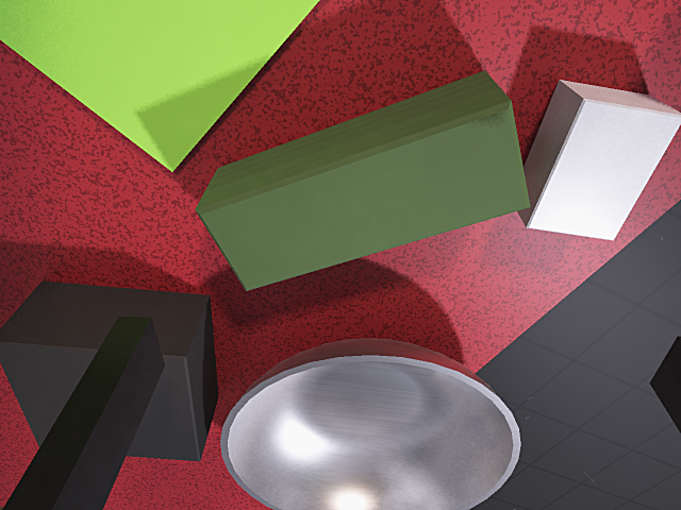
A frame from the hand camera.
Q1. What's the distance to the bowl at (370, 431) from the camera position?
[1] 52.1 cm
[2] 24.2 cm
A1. [2] 24.2 cm

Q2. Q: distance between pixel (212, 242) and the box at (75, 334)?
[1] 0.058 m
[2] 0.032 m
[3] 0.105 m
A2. [1] 0.058 m

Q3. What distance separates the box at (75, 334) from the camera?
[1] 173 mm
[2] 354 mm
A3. [1] 173 mm

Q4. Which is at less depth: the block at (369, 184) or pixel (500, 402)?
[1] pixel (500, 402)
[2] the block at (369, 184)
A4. [2] the block at (369, 184)

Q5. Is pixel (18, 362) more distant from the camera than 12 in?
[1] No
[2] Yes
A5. [1] No

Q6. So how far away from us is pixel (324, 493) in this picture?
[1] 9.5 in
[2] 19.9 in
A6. [1] 9.5 in

